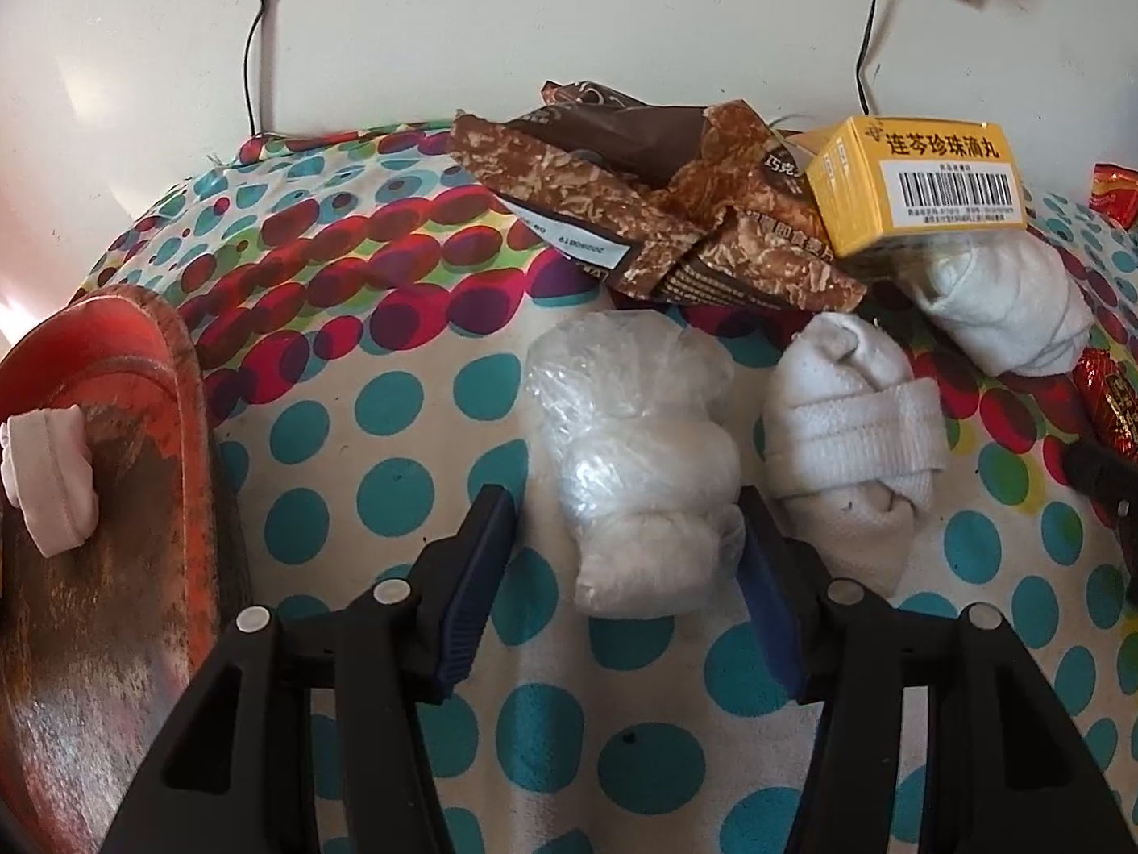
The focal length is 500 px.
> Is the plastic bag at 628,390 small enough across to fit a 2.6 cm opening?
No
